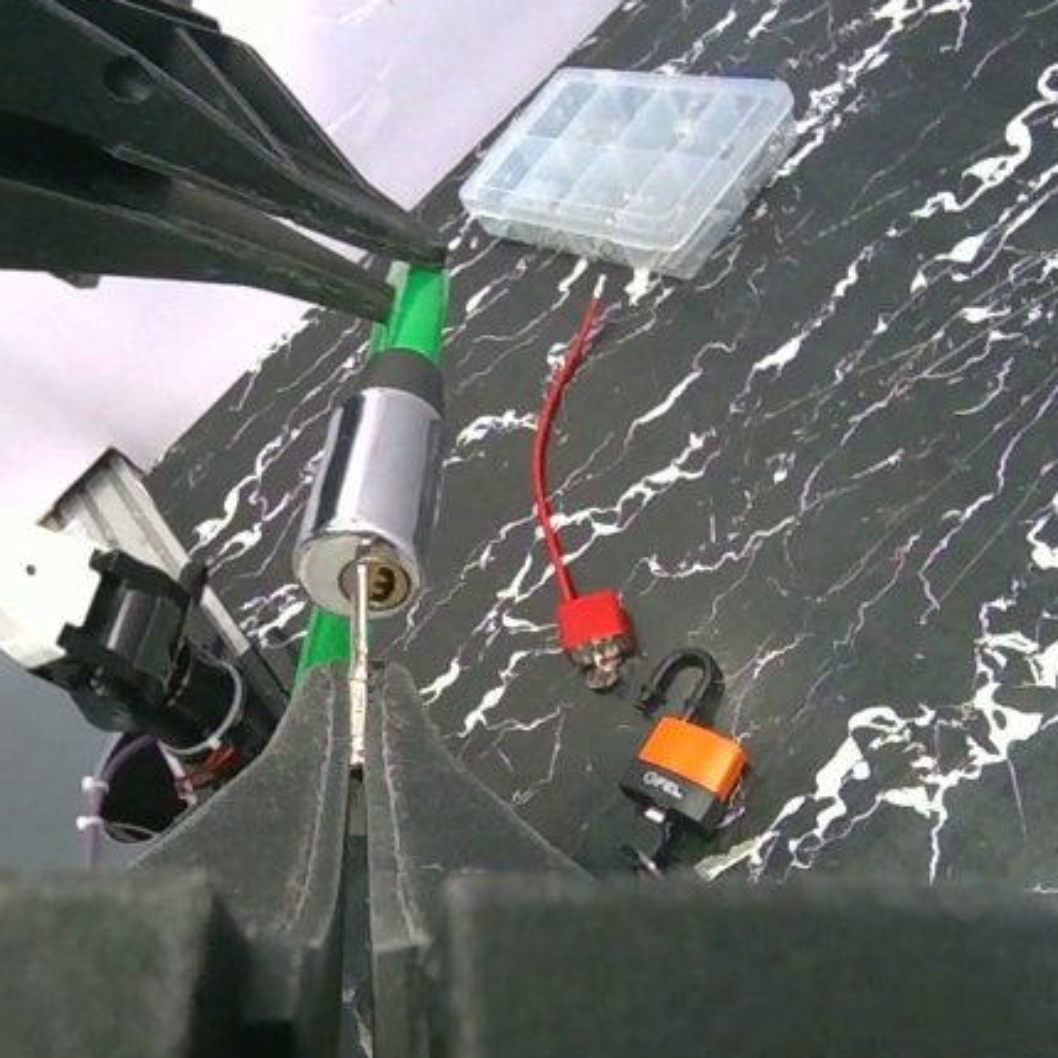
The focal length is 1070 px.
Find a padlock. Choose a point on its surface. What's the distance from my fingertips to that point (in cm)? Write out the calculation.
Where the fingertips would meet: pixel (317, 675), depth ≈ 14.9 cm
Padlock: pixel (689, 770), depth ≈ 48.6 cm
Forward = object depth - fingertip depth = 48.6 - 14.9 = 33.7 cm
Right of the fingertips ≈ 15.1 cm
Down from the fingertips ≈ 8.3 cm
Straight-line distance = √(forward² + right² + down²) = √(33.7² + 15.1² + 8.3²) = 37.8 cm
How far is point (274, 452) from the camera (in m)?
0.811
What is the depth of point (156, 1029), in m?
0.032
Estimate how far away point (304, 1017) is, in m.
0.048
